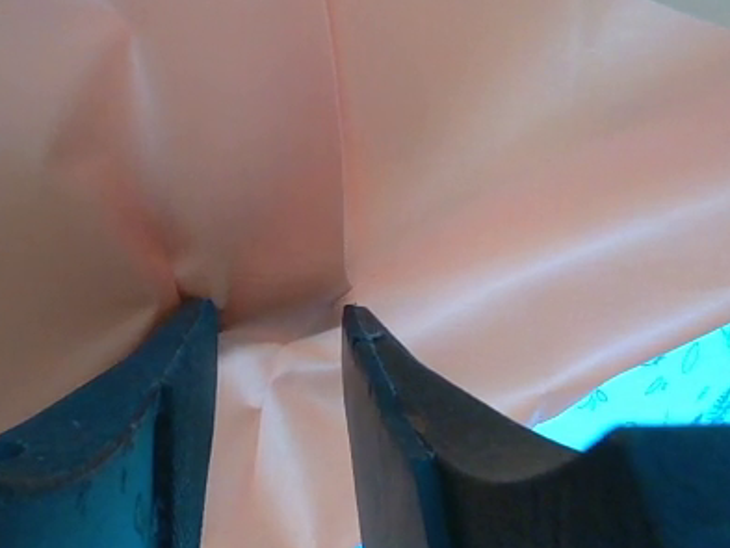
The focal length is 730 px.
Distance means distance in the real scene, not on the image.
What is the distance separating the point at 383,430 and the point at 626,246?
133mm

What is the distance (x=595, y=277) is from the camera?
199 mm

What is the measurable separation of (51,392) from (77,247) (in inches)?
1.23

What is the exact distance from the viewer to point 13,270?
0.130 meters

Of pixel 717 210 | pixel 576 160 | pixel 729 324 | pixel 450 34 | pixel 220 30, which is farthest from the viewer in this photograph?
pixel 729 324

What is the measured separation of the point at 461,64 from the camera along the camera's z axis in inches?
6.28

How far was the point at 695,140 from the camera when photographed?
0.197 metres

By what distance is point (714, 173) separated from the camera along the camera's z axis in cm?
20.3

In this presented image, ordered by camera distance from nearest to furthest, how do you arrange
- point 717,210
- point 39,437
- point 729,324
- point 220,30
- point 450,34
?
point 39,437
point 220,30
point 450,34
point 717,210
point 729,324

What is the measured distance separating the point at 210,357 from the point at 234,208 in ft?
0.100

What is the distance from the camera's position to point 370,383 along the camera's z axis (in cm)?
10.2

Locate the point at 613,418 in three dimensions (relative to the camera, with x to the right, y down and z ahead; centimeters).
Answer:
(7.2, 4.2, 22.6)

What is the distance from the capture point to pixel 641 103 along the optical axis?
7.23 inches

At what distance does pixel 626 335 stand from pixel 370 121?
104 millimetres

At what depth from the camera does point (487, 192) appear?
17.3 centimetres

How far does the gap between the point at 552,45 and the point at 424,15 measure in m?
0.033

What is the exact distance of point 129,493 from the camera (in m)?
0.069

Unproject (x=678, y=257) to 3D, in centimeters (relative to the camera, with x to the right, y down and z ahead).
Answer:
(8.5, -0.5, 21.1)

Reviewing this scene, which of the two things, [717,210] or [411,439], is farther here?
[717,210]

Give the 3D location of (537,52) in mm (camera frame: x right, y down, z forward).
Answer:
(38, -50, 167)

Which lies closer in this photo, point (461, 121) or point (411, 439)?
point (411, 439)

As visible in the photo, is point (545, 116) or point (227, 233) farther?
point (545, 116)

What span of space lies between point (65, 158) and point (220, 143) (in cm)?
3.0
